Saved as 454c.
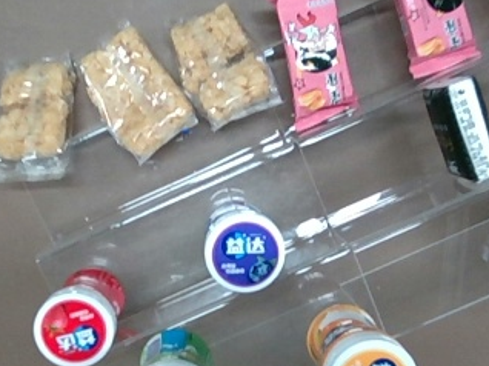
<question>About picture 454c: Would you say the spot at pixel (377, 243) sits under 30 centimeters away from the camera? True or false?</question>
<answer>false</answer>
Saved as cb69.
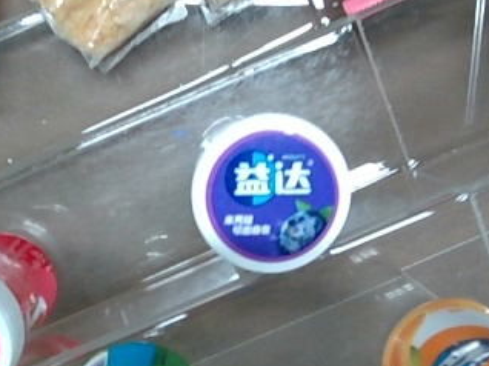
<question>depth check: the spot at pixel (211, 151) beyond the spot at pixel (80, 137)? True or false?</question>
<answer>false</answer>
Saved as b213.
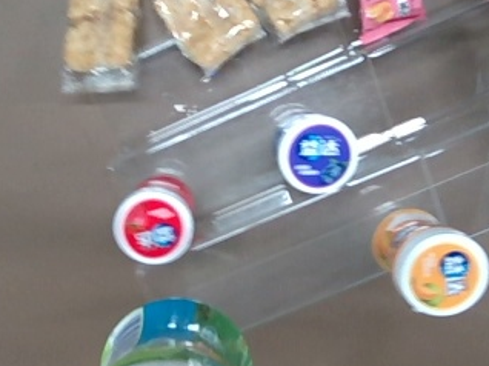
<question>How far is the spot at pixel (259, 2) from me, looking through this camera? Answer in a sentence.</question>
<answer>The spot at pixel (259, 2) lies at roughly 53.2 centimeters from the camera.</answer>
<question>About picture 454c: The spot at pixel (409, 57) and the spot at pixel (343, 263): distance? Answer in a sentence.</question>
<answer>The distance of the spot at pixel (409, 57) from the spot at pixel (343, 263) is about 19.9 centimeters.</answer>
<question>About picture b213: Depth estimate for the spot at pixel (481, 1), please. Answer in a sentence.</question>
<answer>The picture puts the spot at pixel (481, 1) at a depth of 57.2 centimeters.</answer>
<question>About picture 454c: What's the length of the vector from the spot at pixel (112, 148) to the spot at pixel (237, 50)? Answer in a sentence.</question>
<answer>Going straight from the spot at pixel (112, 148) to the spot at pixel (237, 50) covers 14.7 centimeters.</answer>
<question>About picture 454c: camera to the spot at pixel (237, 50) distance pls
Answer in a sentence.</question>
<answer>The range from the camera to the spot at pixel (237, 50) is 52.6 centimeters.</answer>
